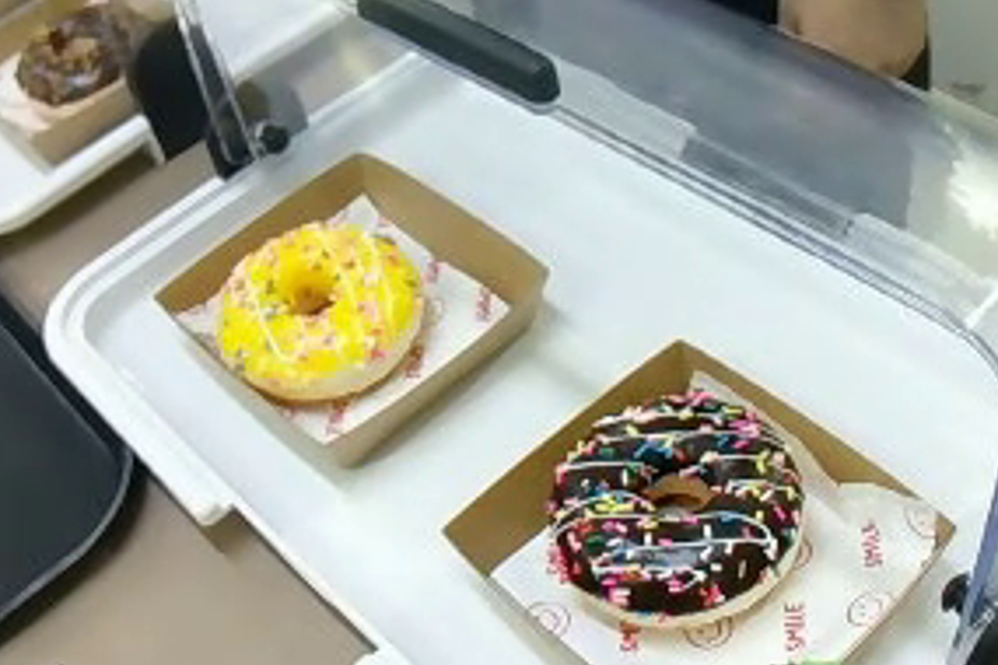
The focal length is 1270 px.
the chocolate donut at (681, 502) aperture needed ... 90 mm
3D dist the yellow donut at (320, 309) to the chocolate donut at (681, 502) ... 202 mm
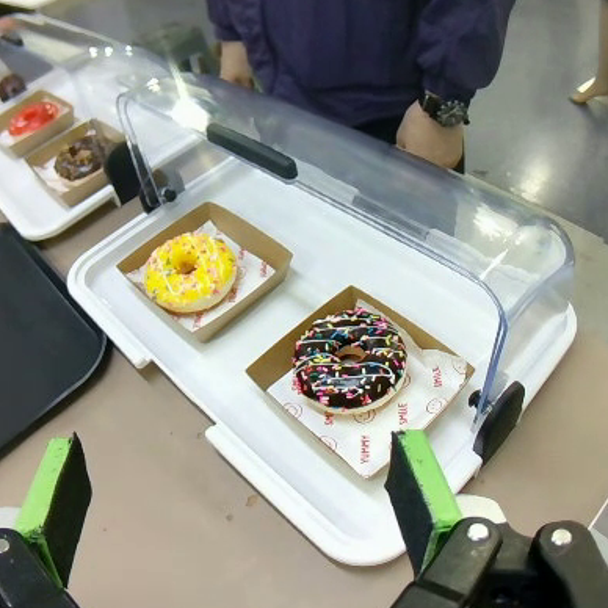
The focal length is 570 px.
the yellow-iced sprinkled donut aperture needed ... 94 mm
